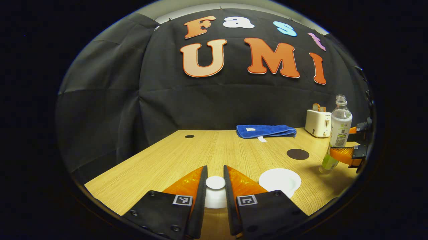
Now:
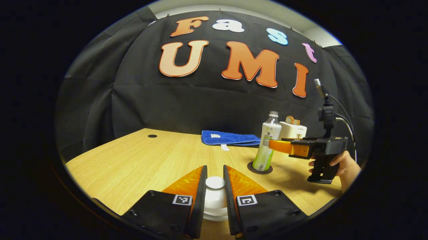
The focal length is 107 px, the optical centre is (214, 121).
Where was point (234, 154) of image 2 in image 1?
[272, 144]
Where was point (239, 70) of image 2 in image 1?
[263, 65]
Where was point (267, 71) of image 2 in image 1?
[288, 63]
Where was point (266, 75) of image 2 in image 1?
[288, 67]
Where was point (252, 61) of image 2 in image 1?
[272, 55]
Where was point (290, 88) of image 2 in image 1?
[311, 77]
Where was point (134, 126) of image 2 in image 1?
[168, 130]
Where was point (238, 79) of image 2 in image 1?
[263, 73]
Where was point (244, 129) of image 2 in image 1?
[277, 120]
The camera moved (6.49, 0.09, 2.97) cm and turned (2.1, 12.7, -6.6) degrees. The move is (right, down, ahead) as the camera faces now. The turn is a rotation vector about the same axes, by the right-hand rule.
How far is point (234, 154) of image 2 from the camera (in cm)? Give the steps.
Match in image 1: (272, 144)
Lens distortion: too large to triangulate
Estimated depth ≈ 45.4 cm
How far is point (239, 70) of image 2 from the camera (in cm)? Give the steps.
Match in image 1: (263, 65)
Lens distortion: too large to triangulate
Estimated depth ≈ 55.9 cm
